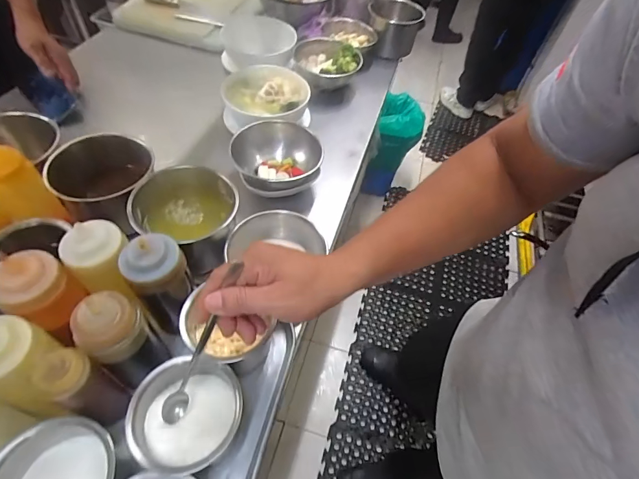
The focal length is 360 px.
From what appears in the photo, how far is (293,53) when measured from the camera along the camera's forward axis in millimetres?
893

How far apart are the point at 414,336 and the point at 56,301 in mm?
1239

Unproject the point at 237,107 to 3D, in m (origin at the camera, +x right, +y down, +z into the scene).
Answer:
(-0.165, -0.267, 0.734)

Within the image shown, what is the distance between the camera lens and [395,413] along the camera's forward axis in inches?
49.06

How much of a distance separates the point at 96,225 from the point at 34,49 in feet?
2.09

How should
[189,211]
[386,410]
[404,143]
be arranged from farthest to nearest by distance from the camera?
[404,143]
[386,410]
[189,211]

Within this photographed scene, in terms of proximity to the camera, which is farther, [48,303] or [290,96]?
[290,96]

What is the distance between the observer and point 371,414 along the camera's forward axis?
4.055 feet

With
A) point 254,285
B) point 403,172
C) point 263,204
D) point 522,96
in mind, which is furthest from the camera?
point 522,96

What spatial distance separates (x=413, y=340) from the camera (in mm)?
1392

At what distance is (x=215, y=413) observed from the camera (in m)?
0.42

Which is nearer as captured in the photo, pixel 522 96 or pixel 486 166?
pixel 486 166

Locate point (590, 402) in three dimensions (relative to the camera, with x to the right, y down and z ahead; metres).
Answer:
(0.178, 0.107, 0.239)

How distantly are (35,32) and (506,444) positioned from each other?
1.10 metres

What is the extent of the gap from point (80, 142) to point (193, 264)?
264mm

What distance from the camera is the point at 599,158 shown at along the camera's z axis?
0.29 metres

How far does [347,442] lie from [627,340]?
3.684 ft

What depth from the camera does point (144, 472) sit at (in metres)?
0.35

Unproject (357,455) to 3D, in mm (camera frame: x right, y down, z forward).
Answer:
(119, 683, 1151)

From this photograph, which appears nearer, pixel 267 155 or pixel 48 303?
pixel 48 303

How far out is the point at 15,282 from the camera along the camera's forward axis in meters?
0.37

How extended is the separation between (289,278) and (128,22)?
1.05m

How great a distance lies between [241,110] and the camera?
725mm
